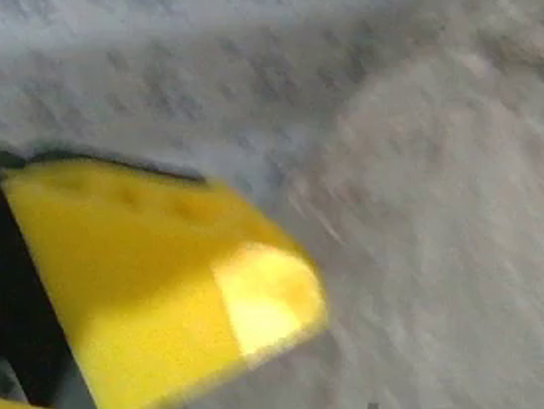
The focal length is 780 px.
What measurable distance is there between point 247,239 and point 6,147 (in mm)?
499

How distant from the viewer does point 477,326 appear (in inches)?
16.48

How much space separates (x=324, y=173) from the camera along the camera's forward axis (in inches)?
23.39

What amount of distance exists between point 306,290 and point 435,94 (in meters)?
0.419

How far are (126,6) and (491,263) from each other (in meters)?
0.332

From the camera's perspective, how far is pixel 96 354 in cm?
16.6

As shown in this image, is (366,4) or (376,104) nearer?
(376,104)

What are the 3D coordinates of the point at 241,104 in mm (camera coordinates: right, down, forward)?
(-24, -83, 657)

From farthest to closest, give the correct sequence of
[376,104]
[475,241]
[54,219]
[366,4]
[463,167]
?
[366,4] → [376,104] → [463,167] → [475,241] → [54,219]

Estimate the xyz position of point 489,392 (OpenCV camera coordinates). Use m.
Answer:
(0.114, 0.099, 0.393)

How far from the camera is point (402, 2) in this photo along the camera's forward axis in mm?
666

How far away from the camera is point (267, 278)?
0.147 meters

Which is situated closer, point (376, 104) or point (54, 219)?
point (54, 219)

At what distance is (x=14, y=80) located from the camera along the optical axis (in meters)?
0.588

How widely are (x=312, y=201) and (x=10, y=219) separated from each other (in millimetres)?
437

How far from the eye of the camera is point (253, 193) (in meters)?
0.696

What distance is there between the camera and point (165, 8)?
602 mm

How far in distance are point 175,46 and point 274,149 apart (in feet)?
0.416

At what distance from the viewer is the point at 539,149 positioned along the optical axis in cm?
44.4

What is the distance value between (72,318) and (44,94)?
0.464 meters

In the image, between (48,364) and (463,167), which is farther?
(463,167)

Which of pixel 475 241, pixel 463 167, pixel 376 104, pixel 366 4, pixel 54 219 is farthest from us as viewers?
pixel 366 4

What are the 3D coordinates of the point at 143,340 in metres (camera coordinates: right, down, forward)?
(-0.025, 0.028, 0.161)
